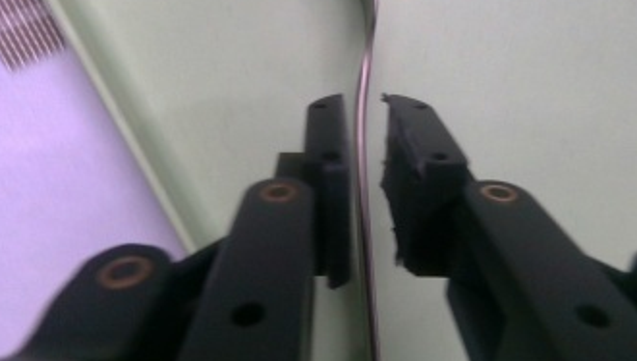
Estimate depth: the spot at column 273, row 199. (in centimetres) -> 7.7 centimetres
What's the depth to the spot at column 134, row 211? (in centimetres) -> 12.4 centimetres
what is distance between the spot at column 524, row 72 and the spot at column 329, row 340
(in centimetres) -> 10.9 centimetres
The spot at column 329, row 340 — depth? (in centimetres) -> 12.5 centimetres
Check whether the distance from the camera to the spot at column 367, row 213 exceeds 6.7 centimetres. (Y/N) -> Y
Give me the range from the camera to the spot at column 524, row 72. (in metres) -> 0.140 metres
